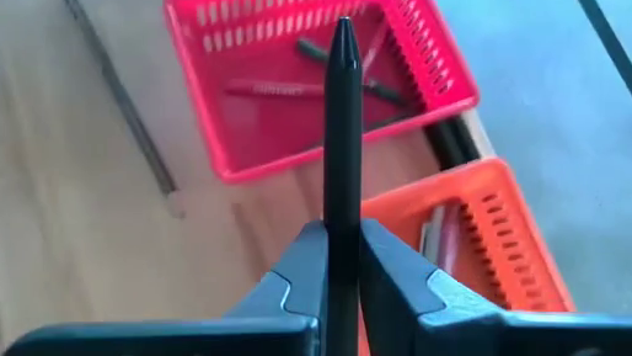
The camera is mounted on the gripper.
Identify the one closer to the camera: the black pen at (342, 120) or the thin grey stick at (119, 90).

The black pen.

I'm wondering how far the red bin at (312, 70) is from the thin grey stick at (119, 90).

12.3 centimetres.

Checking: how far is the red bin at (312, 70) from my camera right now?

26.4 centimetres.

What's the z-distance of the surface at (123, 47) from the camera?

24.9 centimetres.

